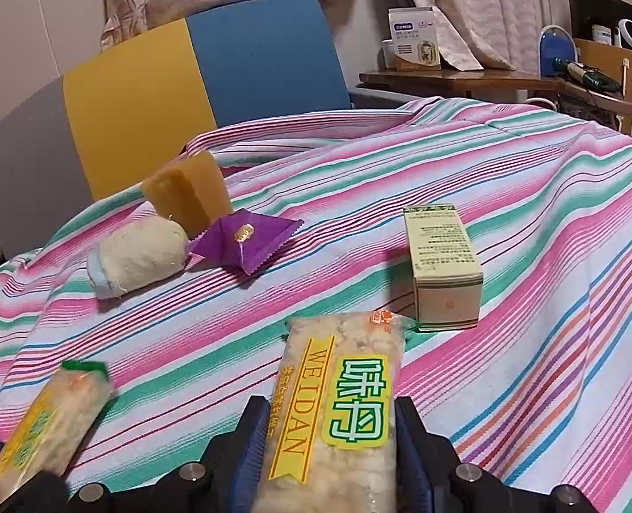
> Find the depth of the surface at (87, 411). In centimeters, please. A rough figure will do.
approximately 12 cm
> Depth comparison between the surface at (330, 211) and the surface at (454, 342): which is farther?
the surface at (330, 211)
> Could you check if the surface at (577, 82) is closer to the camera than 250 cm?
yes
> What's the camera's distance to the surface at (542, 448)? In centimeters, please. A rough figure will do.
approximately 8 cm
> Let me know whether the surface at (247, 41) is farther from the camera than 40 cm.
yes
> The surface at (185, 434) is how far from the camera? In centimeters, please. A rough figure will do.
approximately 12 cm
